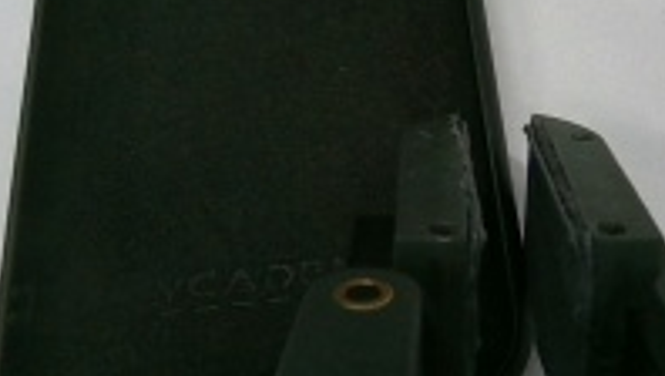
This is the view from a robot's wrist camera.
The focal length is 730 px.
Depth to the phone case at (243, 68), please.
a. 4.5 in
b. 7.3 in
a
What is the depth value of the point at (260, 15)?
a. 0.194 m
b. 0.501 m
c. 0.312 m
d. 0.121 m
d
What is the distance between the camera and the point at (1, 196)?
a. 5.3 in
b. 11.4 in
a
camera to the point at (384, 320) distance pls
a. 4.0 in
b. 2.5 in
b
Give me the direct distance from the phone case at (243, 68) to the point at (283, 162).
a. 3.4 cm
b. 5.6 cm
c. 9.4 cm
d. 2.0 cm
d
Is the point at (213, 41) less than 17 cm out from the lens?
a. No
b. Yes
b
